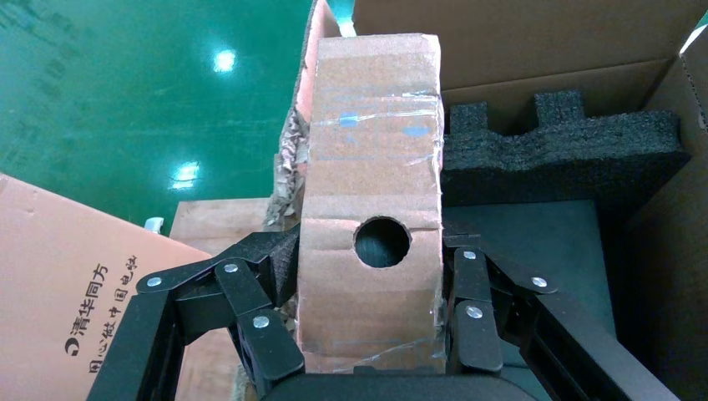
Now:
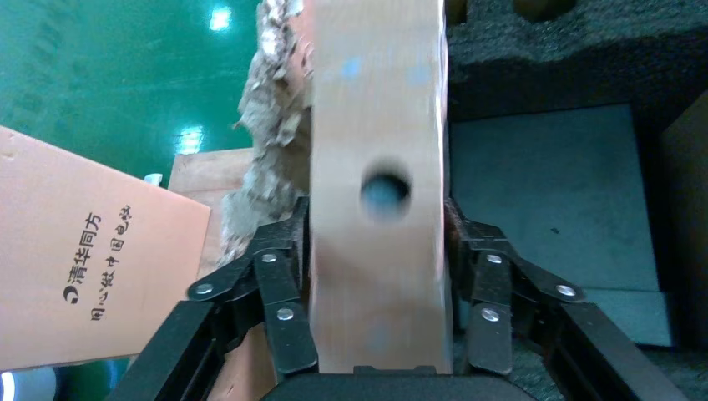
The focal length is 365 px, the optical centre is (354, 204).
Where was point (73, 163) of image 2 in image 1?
[86, 216]
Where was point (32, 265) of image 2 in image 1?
[38, 317]
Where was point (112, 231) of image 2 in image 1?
[117, 282]
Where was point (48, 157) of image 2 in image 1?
[64, 211]
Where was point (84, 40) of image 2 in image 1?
[96, 84]
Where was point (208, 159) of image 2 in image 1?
[212, 208]
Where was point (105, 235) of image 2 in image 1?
[110, 285]
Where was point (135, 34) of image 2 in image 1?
[146, 81]
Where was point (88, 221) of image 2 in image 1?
[96, 272]
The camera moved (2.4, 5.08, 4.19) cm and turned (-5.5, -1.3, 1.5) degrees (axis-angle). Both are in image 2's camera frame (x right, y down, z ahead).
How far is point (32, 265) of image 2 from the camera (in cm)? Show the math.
In image 1: (38, 317)
Lens distortion: small
Corrected for the turn = (38, 317) rotated by (5.5, 1.3, -1.5) degrees = (62, 286)
Disparity in x = 62 - 32 = 30 px
Pixels from centre = 62 - 354 = -292 px
Depth = (focal length · move right - pixels from centre · move ahead) / disparity = (365 · 2.4 - (-292) · 4.19) / 30 = (876 - (-1223.48)) / 30 = 2099.48 / 30 = 70.0 cm
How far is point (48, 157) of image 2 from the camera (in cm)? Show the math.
In image 1: (64, 211)
Lens distortion: small
Corrected for the turn = (64, 211) rotated by (5.5, 1.3, -1.5) degrees = (77, 183)
Disparity in x = 77 - 48 = 29 px
Pixels from centre = 77 - 354 = -277 px
Depth = (focal length · move right - pixels from centre · move ahead) / disparity = (365 · 2.4 - (-277) · 4.19) / 29 = (876 - (-1160.63)) / 29 = 2036.63 / 29 = 70.2 cm
